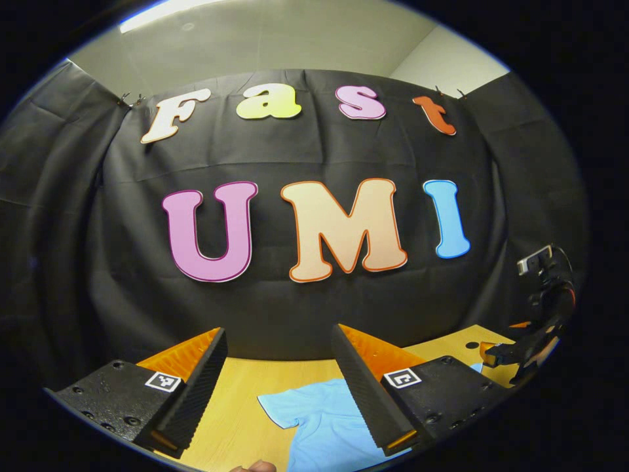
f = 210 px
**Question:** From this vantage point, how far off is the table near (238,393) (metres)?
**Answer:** 0.359 m

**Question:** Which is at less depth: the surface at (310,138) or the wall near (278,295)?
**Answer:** the wall near (278,295)

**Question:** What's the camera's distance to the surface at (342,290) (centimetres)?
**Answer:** 55.2 cm

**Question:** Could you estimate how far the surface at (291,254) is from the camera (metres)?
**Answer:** 0.551 m

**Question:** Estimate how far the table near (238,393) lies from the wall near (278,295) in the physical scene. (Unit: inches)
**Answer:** 13.1 in

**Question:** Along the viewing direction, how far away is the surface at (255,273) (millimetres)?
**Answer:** 536 mm

